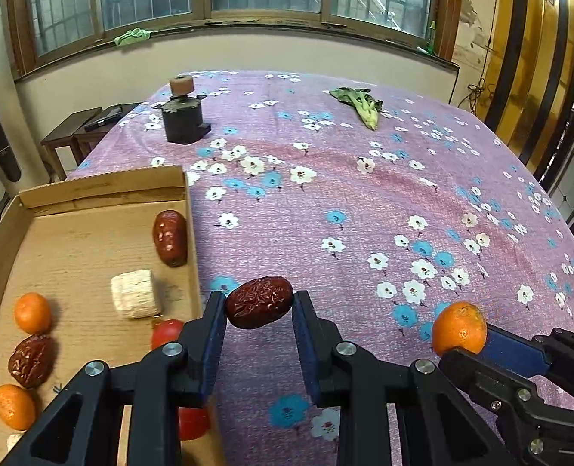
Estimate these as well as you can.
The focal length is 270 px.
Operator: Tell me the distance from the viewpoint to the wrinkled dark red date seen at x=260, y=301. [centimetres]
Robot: 11.2cm
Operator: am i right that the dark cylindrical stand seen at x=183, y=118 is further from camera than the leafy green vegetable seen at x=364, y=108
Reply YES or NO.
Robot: NO
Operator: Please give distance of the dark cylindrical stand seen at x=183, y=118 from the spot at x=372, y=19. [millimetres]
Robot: 1457mm
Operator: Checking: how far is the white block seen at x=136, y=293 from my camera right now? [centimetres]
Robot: 14.7cm
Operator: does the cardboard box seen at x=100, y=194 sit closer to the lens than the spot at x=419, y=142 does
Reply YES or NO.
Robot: YES
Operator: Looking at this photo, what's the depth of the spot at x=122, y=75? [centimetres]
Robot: 104.9cm
